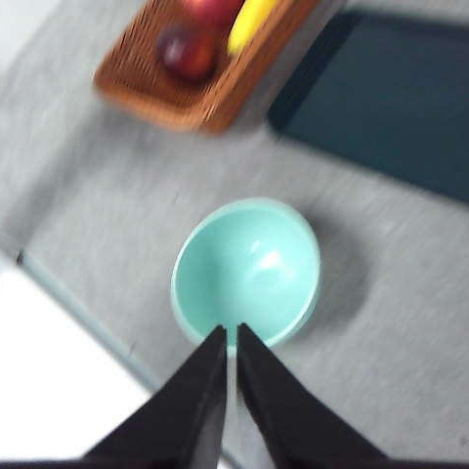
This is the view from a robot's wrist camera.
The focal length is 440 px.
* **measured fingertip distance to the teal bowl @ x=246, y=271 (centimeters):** 26.4
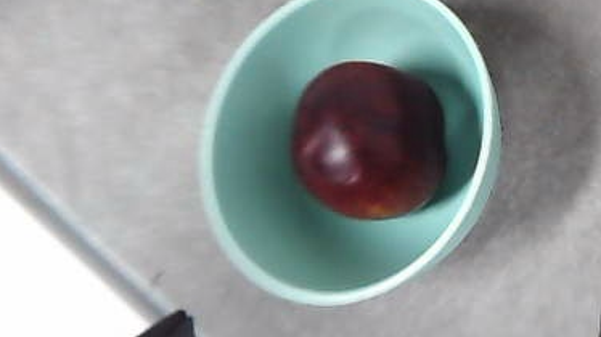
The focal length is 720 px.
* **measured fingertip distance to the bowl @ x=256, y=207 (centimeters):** 17.3
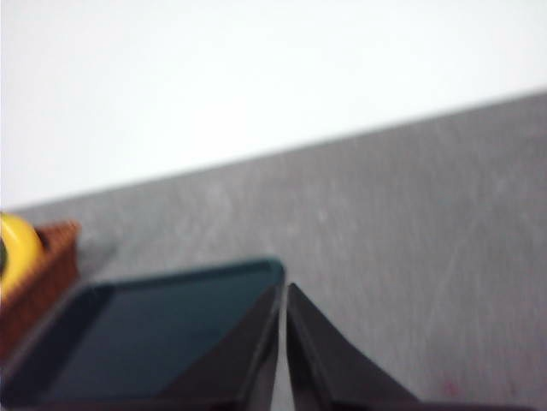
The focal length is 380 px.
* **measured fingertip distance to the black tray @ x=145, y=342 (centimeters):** 29.7
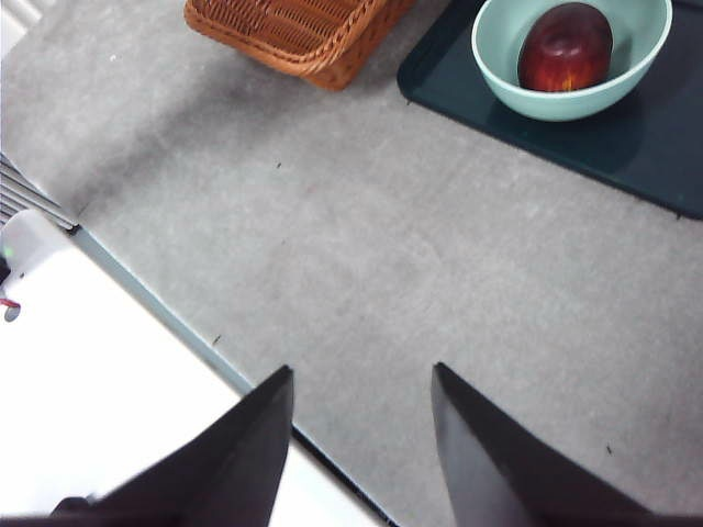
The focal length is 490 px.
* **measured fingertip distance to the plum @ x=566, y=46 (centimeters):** 28.1
